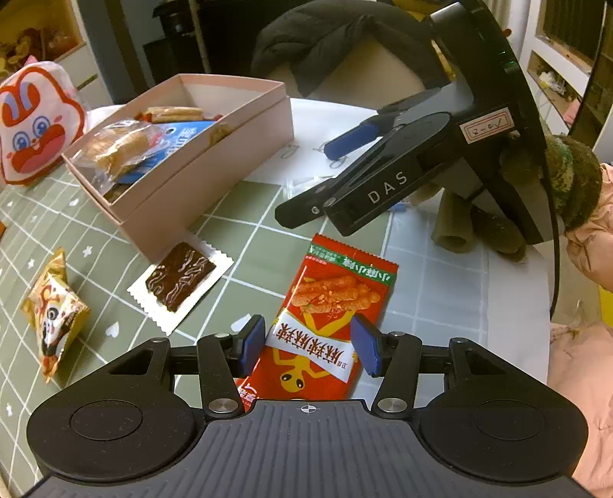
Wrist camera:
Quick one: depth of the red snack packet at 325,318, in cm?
16.0
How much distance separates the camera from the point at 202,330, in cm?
17.5
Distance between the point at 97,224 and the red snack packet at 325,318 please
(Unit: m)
0.256
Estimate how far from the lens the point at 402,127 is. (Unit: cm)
15.3
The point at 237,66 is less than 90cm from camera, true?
No.
